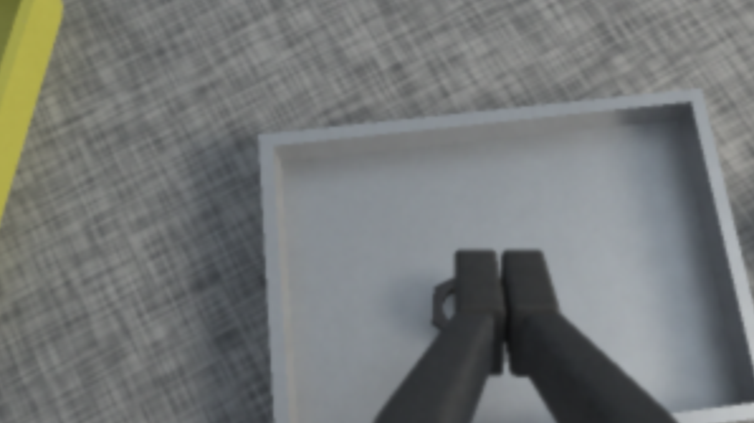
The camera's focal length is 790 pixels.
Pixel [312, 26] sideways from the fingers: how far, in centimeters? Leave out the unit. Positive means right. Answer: -6.3
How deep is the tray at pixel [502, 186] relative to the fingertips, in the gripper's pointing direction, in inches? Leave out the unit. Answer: 4.9
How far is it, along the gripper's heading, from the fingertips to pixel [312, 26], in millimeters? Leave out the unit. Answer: 163
